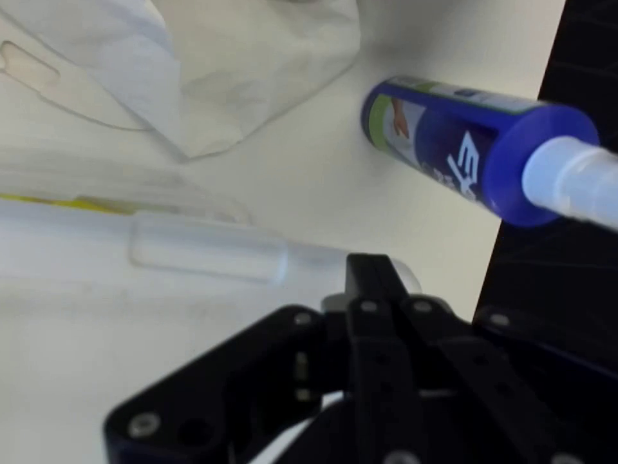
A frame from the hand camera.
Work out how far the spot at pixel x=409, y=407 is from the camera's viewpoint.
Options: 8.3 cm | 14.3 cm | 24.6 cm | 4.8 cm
8.3 cm
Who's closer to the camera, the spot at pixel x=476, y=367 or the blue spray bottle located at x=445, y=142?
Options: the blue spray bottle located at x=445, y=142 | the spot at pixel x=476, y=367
the spot at pixel x=476, y=367
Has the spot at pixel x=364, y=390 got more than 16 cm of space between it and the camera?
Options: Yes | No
No
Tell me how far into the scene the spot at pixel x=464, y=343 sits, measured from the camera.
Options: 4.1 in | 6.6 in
4.1 in
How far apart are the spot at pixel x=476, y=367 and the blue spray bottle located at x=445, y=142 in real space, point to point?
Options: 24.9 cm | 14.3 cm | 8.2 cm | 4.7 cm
14.3 cm
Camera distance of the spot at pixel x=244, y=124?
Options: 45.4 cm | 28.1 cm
28.1 cm
